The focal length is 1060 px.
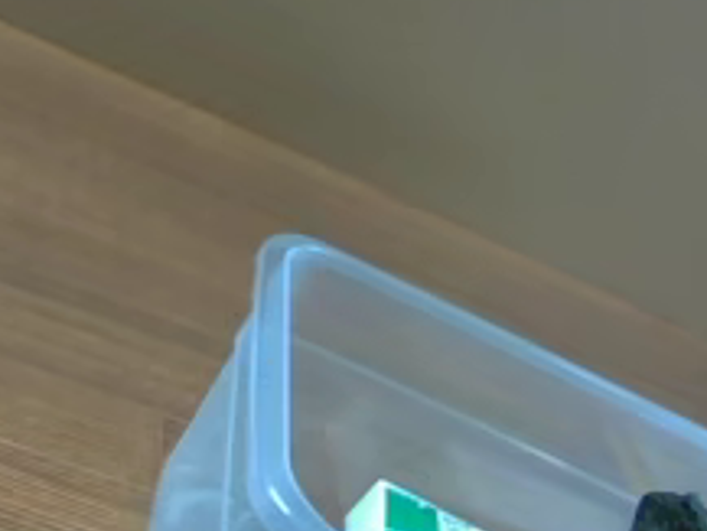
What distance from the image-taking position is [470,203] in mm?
698

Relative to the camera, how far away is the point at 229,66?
61.6cm

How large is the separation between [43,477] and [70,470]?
0.037 feet

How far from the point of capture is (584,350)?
0.65 meters

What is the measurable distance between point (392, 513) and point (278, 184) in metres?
0.27

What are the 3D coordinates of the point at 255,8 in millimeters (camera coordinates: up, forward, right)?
(147, 597, -56)

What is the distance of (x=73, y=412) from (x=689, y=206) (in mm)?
478

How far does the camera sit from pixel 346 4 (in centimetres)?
60.5

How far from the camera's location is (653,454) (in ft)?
1.27

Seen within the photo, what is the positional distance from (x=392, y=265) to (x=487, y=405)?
23.5 cm

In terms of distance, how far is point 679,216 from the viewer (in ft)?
2.39

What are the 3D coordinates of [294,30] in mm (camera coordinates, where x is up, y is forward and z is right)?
(135, 609, -35)

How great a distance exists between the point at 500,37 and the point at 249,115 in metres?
0.15

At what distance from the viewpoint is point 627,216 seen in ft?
2.37

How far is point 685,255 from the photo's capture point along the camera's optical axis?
29.38 inches

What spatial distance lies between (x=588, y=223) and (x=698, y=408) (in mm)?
129

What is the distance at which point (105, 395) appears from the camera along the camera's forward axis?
1.247 feet

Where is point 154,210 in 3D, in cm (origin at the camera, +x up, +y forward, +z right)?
(2.7, 50.4, -9.6)
